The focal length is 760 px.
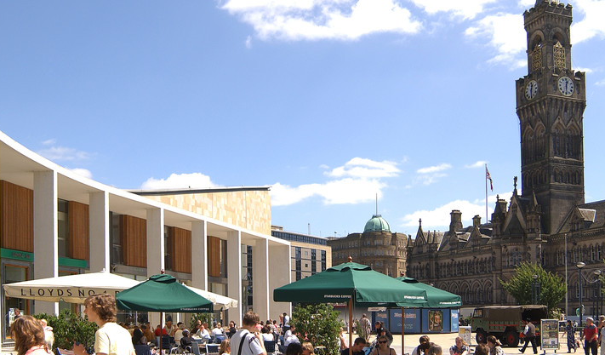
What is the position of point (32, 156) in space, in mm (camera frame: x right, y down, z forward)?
(-9488, -744, 26692)

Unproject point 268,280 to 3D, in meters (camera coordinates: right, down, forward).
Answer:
(-2.48, 7.49, 54.86)

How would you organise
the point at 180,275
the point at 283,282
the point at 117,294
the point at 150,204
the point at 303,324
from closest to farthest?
1. the point at 117,294
2. the point at 303,324
3. the point at 150,204
4. the point at 180,275
5. the point at 283,282

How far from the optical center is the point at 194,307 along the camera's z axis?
13.1 meters

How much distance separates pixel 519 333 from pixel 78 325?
2595 cm

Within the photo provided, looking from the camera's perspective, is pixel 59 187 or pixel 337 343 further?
pixel 59 187

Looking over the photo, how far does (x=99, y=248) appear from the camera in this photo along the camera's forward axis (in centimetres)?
3262

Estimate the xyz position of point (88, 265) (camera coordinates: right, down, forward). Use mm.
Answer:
(-10384, 4245, 36541)

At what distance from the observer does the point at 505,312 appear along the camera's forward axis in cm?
3978

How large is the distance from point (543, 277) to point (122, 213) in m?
51.8

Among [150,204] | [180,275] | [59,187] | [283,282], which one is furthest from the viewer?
[283,282]

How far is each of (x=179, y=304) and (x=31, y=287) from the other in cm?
503

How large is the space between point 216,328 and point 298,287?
2013 centimetres

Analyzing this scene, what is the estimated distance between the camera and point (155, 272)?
125 ft

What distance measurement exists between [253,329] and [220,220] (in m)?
42.7

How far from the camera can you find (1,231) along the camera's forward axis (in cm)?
2930

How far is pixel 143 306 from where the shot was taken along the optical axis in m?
12.5

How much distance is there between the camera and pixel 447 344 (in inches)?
1649

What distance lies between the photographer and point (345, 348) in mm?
15250

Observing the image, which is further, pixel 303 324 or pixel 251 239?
pixel 251 239

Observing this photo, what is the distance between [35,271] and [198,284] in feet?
52.6

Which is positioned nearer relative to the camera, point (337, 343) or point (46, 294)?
point (46, 294)

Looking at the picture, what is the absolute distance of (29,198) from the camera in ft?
108
